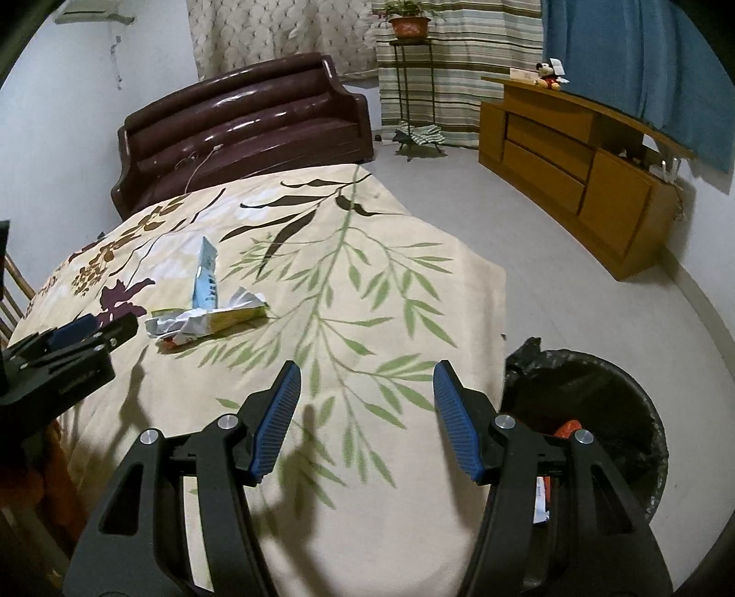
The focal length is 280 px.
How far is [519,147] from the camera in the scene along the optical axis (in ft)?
4.279

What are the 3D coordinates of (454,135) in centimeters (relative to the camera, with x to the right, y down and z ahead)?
(70.4, -130.6, 196.0)

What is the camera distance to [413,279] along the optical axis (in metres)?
0.181

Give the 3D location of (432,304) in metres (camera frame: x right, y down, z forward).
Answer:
(0.038, 0.005, 0.166)

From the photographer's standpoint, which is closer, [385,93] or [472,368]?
[472,368]

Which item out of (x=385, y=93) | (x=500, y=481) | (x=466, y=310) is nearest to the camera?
(x=500, y=481)

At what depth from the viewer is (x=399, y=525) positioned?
0.287ft

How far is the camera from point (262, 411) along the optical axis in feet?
0.267

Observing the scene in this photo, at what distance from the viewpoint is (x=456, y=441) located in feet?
0.270

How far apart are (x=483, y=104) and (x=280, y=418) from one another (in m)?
2.044

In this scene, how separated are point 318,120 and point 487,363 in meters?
2.229

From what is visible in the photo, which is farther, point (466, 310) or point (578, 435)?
point (466, 310)

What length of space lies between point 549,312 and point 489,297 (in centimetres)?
87.0

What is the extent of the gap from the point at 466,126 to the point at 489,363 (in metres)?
2.349

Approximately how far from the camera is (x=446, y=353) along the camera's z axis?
143 millimetres

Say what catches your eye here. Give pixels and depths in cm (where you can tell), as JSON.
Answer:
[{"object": "black-lined trash bin", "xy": [611, 413]}, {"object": "wooden cabinet", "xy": [579, 169], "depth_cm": 93.2}]

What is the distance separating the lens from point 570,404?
0.238m

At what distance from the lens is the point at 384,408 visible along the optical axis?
0.408ft
